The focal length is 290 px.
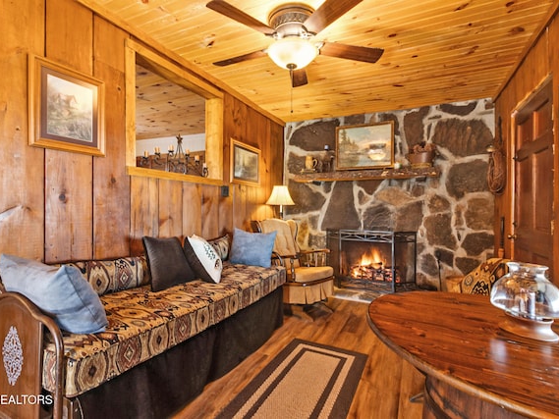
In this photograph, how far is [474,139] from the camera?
3650 millimetres

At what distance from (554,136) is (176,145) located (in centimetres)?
579

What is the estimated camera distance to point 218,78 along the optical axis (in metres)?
3.14

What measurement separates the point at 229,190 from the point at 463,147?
302 cm

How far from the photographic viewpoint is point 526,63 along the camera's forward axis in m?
2.49

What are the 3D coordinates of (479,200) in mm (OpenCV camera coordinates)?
(2496, -110, 3599)

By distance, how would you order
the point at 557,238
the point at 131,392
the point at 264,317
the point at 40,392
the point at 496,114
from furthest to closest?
the point at 496,114 → the point at 264,317 → the point at 557,238 → the point at 131,392 → the point at 40,392

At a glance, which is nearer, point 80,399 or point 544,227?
point 80,399

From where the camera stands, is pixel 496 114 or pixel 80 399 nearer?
pixel 80 399

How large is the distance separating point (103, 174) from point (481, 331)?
7.82ft

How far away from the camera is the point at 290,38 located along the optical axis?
1.83m

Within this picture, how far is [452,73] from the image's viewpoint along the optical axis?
9.65 ft

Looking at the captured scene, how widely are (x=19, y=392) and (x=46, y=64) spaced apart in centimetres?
180

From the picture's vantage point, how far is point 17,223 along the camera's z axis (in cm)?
166

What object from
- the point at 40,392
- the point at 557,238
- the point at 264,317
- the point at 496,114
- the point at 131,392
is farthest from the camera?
the point at 496,114

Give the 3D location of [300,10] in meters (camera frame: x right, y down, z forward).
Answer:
(0.14, -1.33, 1.92)

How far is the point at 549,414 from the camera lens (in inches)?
23.9

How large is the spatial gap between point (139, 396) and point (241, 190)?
2583 mm

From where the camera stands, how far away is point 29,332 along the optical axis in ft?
4.04

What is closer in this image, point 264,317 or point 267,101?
point 264,317

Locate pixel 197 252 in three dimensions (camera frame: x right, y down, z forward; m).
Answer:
(-0.69, 0.36, 2.41)

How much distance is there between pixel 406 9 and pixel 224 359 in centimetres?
280

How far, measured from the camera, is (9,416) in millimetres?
1288
